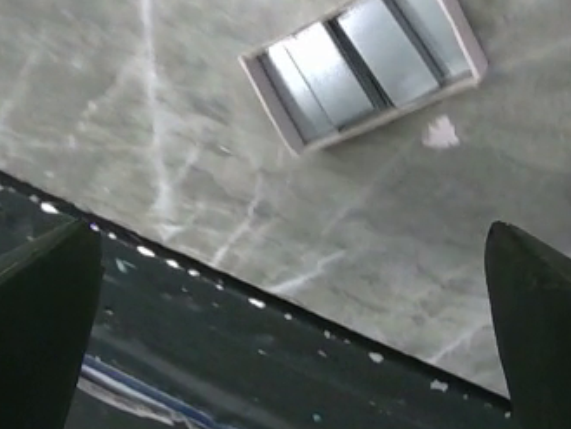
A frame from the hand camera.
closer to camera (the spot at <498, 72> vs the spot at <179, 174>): the spot at <498, 72>
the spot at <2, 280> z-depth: 4.2 inches
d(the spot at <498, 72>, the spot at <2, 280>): 4.6 inches
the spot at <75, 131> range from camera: 8.7 inches
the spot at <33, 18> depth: 8.1 inches
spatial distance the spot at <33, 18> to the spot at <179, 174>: 2.6 inches
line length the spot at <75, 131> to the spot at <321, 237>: 3.4 inches
